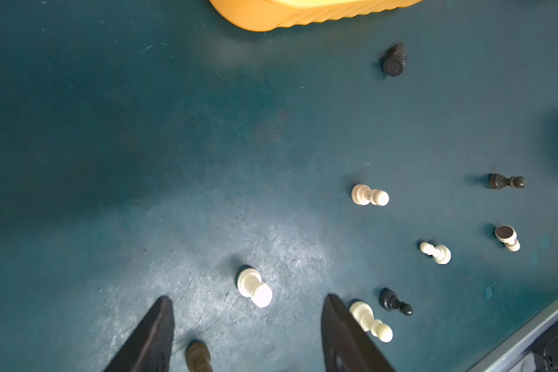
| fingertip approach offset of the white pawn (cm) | 6.2 |
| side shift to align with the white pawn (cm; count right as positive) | 0.5 |
